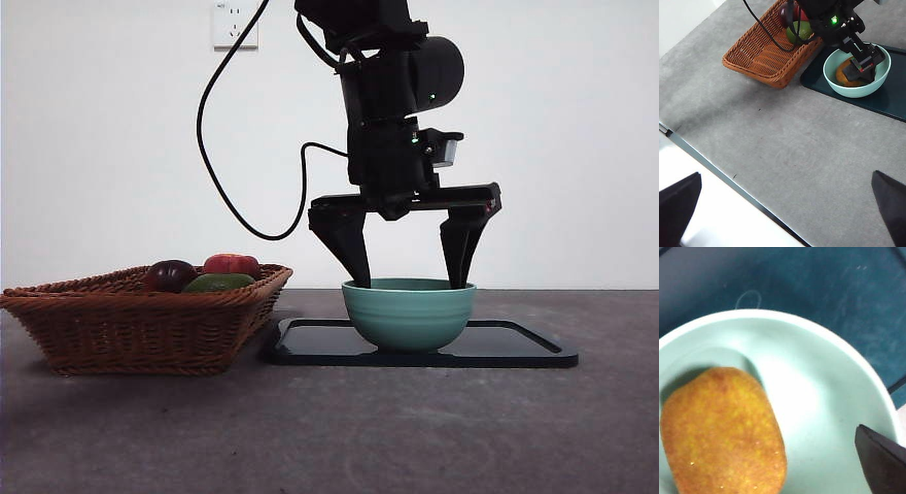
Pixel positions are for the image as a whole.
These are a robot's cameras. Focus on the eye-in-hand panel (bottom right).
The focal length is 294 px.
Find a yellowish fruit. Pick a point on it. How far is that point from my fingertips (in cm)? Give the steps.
Where the fingertips would meet: at (750, 434), depth: about 12.3 cm
Yellowish fruit: at (724, 443), depth: about 12.9 cm
Forward = object depth - fingertip depth = 12.9 - 12.3 = 0.6 cm
Right of the fingertips: about -1.1 cm
Down from the fingertips: about 0.5 cm
Straight-line distance = sqrt(forward^2 + right^2 + down^2) = sqrt(0.6^2 + (-1.1)^2 + 0.5^2) = 1.3 cm
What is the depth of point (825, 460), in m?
0.163
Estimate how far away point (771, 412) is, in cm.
14.5
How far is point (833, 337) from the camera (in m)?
0.121
